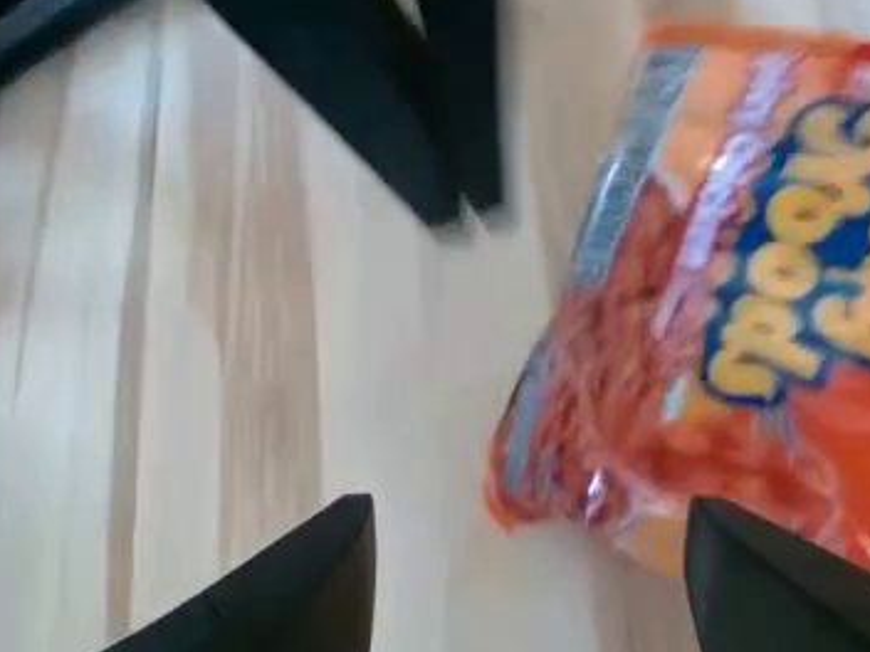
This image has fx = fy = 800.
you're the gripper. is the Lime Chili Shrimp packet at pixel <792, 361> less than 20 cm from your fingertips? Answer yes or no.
yes

